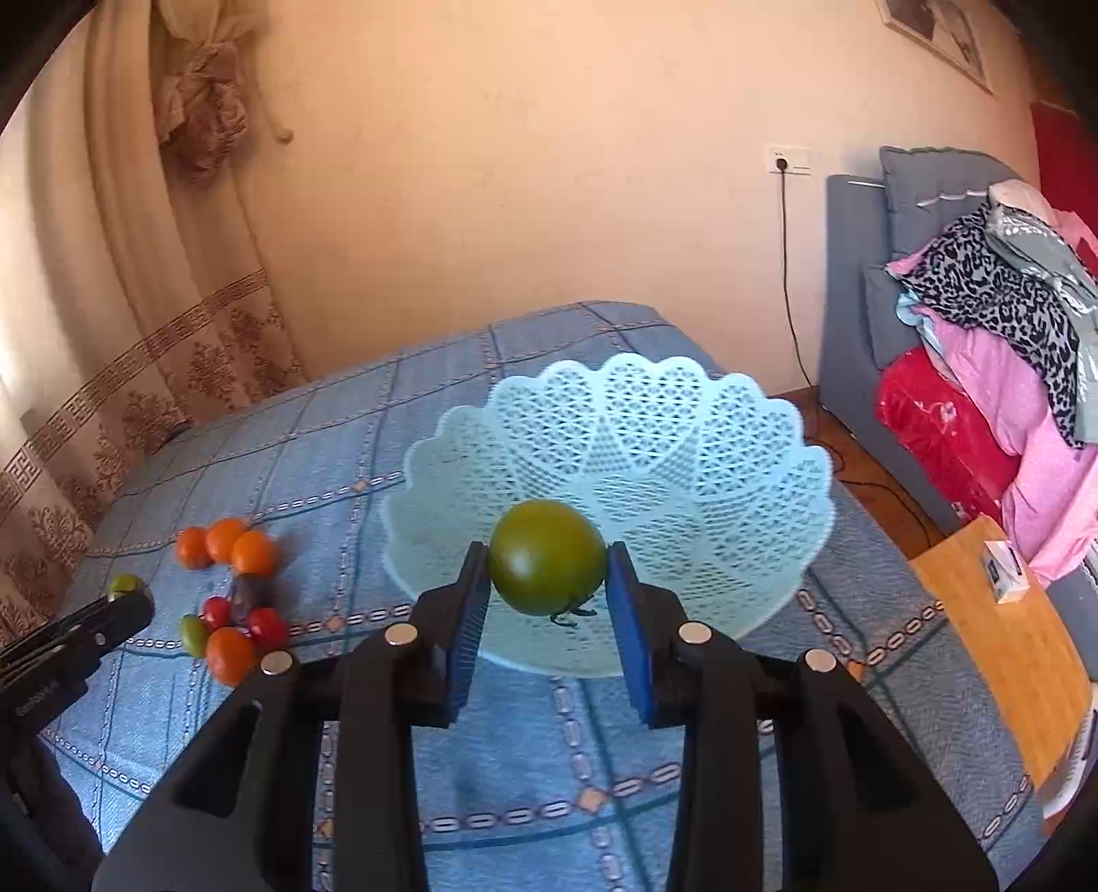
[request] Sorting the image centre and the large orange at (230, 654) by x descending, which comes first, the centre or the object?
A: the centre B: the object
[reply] A
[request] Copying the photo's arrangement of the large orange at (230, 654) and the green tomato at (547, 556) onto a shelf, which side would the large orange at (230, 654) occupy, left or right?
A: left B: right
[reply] A
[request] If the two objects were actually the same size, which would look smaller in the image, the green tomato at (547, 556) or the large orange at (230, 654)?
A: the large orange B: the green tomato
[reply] A
